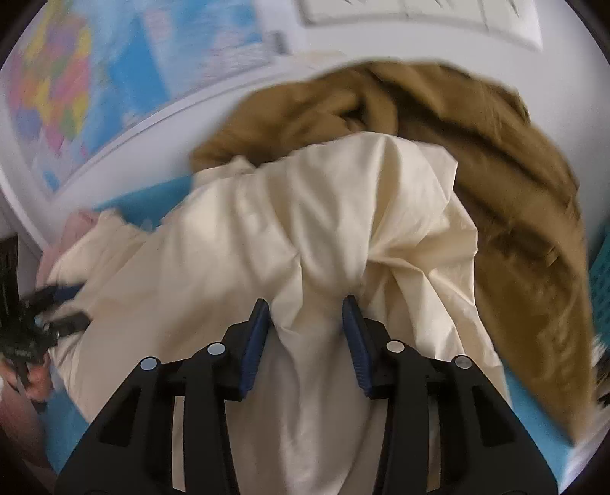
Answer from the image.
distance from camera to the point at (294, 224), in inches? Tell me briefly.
The point at (294, 224) has a depth from the camera of 4.4 in.
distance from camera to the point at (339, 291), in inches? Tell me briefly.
The point at (339, 291) has a depth from the camera of 4.2 in.
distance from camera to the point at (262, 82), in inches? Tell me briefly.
The point at (262, 82) has a depth from the camera of 7.8 in.
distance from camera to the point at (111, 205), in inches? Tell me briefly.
The point at (111, 205) has a depth from the camera of 14.0 in.
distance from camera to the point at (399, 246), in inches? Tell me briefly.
The point at (399, 246) has a depth from the camera of 4.0 in.
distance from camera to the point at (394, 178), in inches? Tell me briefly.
The point at (394, 178) has a depth from the camera of 3.8 in.
